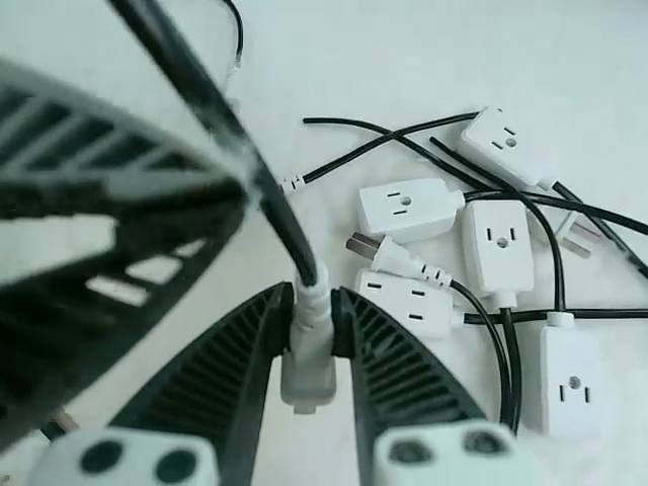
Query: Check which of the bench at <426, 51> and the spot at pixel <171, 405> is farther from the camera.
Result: the bench at <426, 51>
